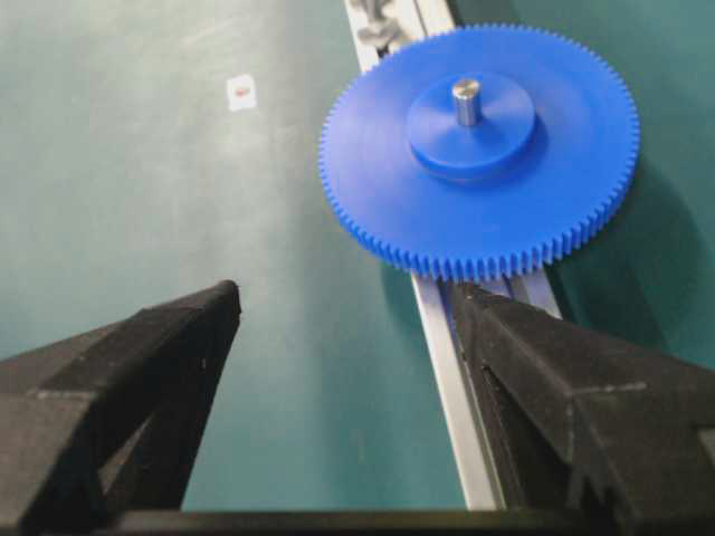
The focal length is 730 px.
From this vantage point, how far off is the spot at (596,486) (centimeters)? about 9.0 cm
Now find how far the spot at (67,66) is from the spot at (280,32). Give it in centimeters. about 16.3 cm
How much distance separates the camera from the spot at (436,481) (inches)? about 12.4 in
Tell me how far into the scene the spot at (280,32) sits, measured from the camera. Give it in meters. about 0.495 m
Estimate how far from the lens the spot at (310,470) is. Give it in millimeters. about 331 mm
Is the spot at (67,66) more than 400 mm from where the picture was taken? yes
